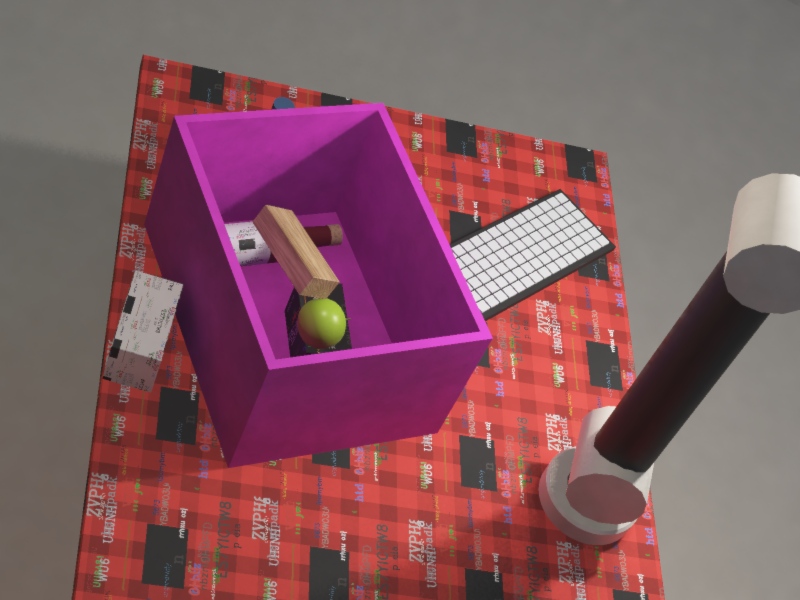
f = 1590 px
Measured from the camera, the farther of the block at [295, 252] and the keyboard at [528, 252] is the keyboard.
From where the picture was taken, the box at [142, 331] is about 2.01 metres away.
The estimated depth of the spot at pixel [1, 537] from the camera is 2.77 metres.
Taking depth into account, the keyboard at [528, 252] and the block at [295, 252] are 0.48 metres apart.
